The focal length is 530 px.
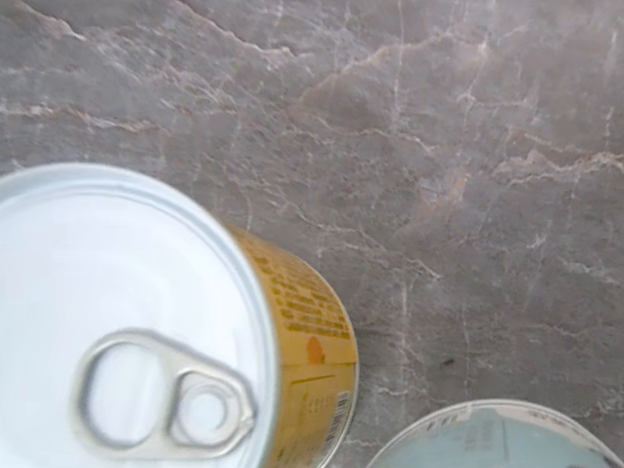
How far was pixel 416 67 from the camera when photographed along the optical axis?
0.552 ft

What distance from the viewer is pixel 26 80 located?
20.8 centimetres

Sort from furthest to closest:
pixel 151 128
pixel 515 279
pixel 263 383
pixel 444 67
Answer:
pixel 151 128, pixel 444 67, pixel 515 279, pixel 263 383

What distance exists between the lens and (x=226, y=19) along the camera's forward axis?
19.1 cm

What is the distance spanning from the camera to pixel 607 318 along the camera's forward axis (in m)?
0.13

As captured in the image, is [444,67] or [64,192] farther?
[444,67]

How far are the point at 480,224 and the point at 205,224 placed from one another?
79mm

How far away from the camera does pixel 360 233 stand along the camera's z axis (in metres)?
0.16

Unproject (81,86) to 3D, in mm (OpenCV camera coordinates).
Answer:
(-65, -40, 201)

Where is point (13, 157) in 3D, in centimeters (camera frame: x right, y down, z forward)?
(-8.4, -1.9, 20.4)

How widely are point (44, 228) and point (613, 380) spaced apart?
0.14 metres

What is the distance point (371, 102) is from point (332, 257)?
0.152 feet

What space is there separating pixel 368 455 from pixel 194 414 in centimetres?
6.4

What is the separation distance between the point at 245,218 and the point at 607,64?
0.390 ft

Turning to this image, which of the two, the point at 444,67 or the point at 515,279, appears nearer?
the point at 515,279

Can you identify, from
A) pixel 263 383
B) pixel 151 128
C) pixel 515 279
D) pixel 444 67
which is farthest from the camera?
pixel 151 128

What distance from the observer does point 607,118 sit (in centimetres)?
14.6

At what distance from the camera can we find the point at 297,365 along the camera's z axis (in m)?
0.11

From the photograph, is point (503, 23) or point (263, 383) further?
point (503, 23)

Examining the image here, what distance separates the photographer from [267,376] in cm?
10.2

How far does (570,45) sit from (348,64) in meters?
0.07

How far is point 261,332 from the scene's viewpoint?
104 mm

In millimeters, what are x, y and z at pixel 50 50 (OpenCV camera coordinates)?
(-74, -50, 207)
